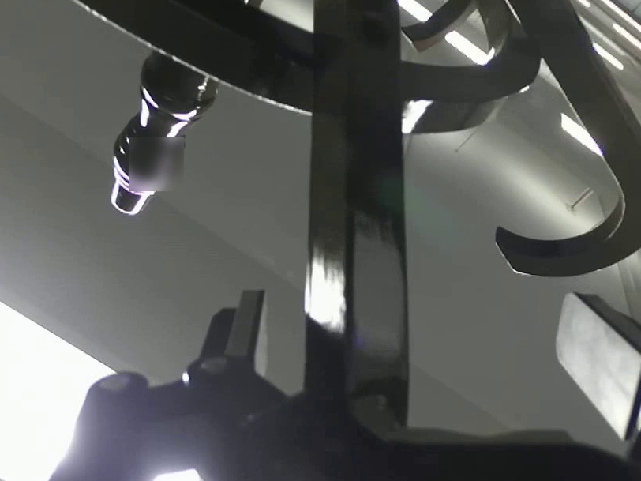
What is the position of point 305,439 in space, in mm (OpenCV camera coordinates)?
(-3, 34, 91)

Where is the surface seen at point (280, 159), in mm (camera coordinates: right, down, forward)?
(-176, -352, 2358)

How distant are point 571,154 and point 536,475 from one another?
10.745ft

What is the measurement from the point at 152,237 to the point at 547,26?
965 millimetres

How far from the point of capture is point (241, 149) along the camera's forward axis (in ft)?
7.43

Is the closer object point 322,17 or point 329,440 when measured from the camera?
point 329,440

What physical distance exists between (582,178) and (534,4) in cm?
317.4

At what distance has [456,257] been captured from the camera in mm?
2551

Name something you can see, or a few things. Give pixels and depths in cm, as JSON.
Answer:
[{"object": "tall brown wooden coat rack", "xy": [352, 46], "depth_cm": 13.3}]

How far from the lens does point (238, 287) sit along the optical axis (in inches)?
44.35

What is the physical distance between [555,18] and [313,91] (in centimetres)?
14.1

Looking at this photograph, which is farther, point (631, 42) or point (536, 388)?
point (631, 42)

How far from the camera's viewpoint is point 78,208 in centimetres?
103.8

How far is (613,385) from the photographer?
135 millimetres

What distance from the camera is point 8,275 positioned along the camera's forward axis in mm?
883

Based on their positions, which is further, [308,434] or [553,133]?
[553,133]

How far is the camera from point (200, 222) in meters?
1.18

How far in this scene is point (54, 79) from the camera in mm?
1817
